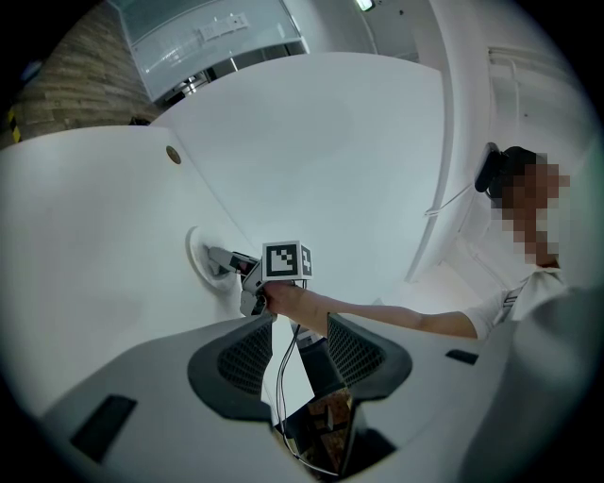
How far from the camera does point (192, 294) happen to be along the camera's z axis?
0.662ft

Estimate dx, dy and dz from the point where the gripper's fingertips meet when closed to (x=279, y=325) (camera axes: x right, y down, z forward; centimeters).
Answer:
(-10.1, 28.9, 41.6)

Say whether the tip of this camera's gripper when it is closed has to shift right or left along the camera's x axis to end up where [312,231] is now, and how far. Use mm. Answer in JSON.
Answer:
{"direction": "right", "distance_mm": 44}

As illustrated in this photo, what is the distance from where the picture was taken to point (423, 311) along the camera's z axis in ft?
5.368

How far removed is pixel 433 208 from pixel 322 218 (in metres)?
1.138

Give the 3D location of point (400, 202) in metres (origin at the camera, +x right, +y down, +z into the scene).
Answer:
(0.655, -0.265, 0.827)

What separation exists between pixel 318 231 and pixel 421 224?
110.7 cm

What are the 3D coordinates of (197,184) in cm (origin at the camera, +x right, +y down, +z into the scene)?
(-33.0, -18.1, 37.1)

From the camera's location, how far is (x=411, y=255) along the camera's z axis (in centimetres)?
142.9

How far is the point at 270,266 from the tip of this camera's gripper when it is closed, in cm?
13.3

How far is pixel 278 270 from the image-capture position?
8.91 inches

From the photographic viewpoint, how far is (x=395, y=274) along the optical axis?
1590 millimetres

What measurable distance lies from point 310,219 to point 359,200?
282mm

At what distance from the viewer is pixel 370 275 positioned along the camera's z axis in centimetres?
129.8

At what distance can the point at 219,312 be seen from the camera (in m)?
0.245

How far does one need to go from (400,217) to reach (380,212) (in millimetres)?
255

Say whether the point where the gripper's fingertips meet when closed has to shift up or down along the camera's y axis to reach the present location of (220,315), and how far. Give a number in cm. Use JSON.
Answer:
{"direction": "down", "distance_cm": 9.4}

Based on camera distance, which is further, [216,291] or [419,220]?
[419,220]

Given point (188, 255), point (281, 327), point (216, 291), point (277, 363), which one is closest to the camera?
point (188, 255)

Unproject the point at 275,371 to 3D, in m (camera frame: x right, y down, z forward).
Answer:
(-0.079, 0.371, 0.320)

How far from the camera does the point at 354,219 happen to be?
778 mm

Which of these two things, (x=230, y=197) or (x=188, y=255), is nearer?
(x=188, y=255)

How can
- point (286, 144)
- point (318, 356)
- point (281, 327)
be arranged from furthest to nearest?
1. point (318, 356)
2. point (281, 327)
3. point (286, 144)

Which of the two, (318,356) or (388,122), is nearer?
(388,122)

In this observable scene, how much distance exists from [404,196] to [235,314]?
3.572 feet

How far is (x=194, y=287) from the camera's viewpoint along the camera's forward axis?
0.217 m

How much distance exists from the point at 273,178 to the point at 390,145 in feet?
1.971
